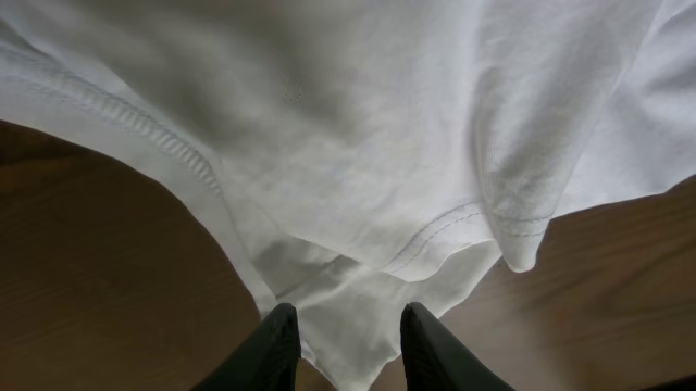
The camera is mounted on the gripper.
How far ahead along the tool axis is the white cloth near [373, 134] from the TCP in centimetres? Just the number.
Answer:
5.3
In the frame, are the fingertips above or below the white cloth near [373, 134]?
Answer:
below
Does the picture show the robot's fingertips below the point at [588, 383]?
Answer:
no
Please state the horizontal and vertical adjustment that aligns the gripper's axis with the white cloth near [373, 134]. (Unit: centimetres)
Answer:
right: 0.9, up: 3.6
